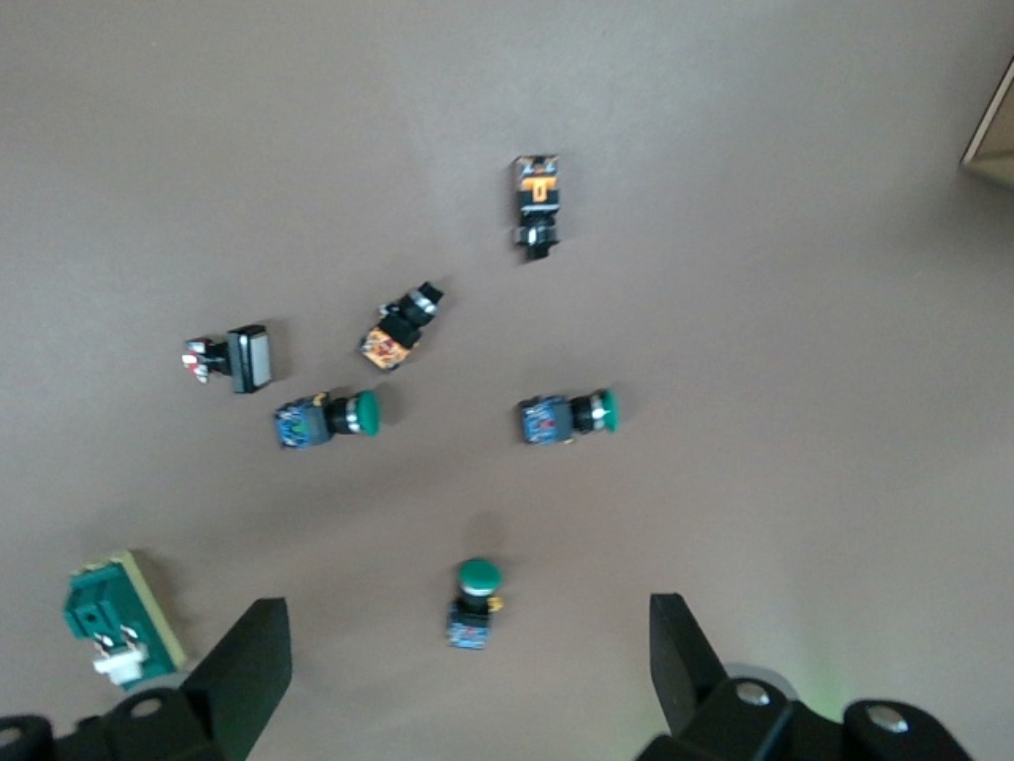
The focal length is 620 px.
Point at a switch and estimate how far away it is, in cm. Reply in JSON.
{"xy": [111, 619], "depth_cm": 50.3}
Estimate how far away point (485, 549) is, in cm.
56.7
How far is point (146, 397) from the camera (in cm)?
50.5
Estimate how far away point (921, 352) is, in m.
0.55
